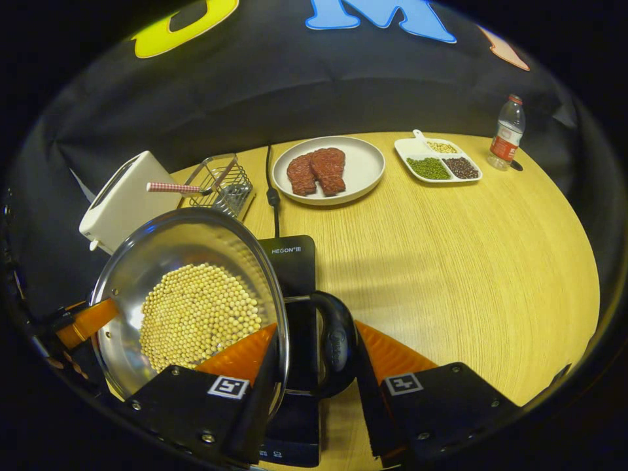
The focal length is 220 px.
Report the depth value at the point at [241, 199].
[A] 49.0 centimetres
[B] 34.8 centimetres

B

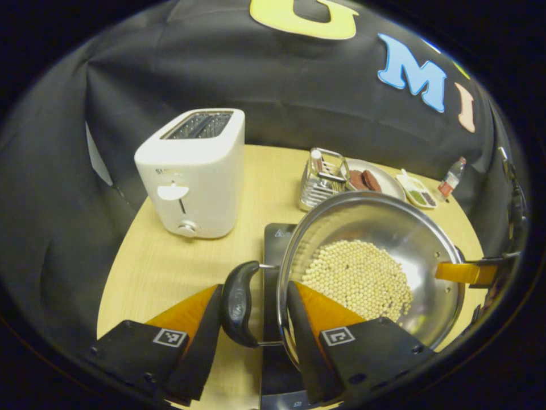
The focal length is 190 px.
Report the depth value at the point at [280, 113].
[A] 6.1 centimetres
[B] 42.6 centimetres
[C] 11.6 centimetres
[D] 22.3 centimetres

B

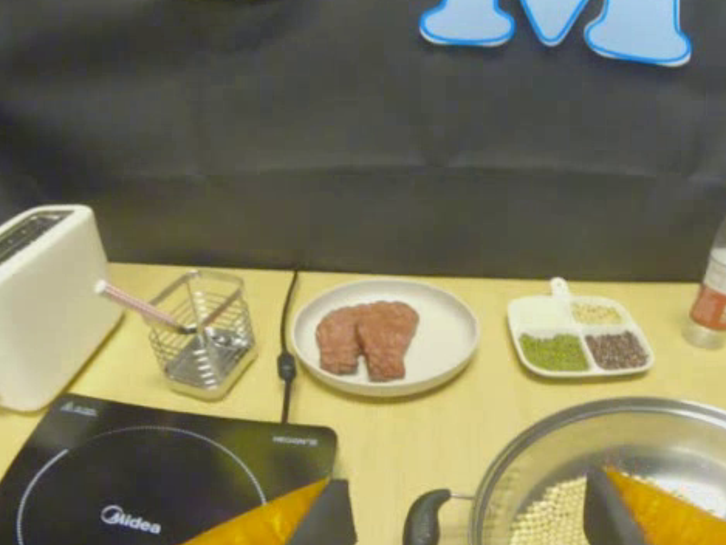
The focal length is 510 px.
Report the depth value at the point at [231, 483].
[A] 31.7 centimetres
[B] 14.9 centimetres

A

